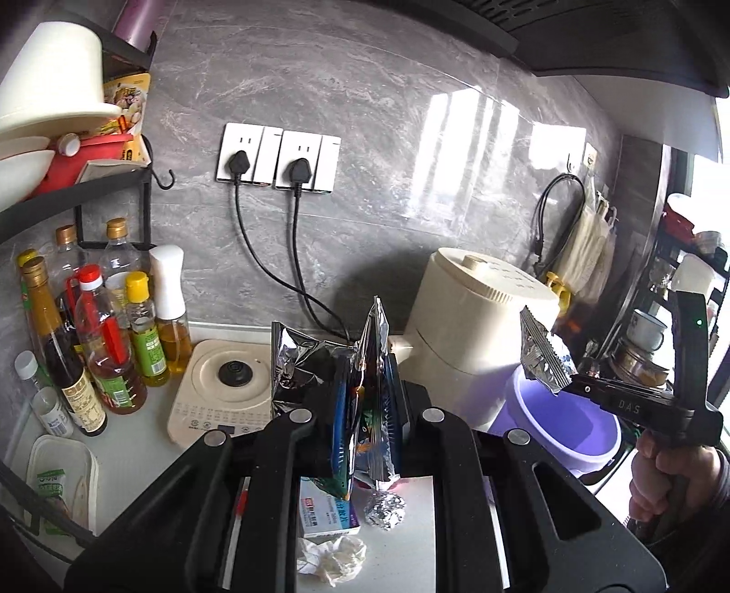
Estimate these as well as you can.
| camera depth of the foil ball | 25 cm. |
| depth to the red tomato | Red tomato not visible. |
